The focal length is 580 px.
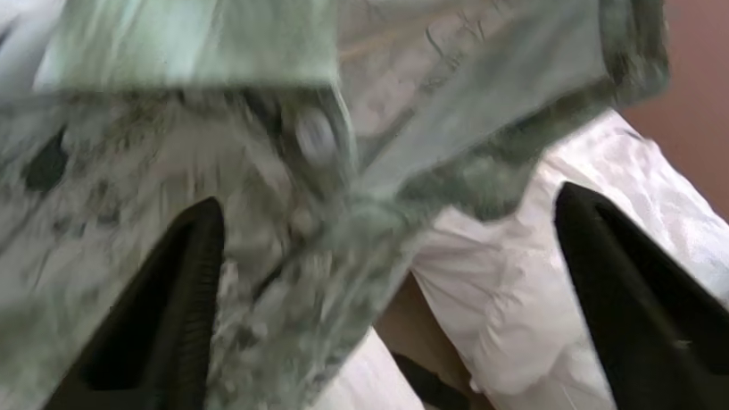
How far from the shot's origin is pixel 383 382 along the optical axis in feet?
2.795

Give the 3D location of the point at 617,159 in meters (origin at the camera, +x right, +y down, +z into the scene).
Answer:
(0.630, -0.112, 1.478)

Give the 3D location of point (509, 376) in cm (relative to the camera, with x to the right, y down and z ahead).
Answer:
(28.1, 33.7, 112.9)

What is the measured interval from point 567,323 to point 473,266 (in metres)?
0.251

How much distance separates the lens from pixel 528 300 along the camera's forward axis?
1.106m

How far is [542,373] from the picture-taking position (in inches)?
44.03

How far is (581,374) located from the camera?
3.672 feet

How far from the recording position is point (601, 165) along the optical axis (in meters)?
1.415

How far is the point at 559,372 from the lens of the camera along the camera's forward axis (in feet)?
3.780

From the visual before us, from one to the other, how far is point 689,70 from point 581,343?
1.795 m

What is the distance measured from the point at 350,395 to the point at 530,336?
44.6cm

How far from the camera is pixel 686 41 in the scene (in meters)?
2.397

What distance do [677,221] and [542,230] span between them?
475 millimetres

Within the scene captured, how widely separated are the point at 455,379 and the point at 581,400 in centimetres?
57.3

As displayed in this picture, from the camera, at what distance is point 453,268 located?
1.344 meters

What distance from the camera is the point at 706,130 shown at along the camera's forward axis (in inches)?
98.84

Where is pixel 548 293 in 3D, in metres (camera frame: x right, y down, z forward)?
(0.347, 0.169, 1.107)

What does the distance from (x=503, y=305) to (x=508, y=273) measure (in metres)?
0.063
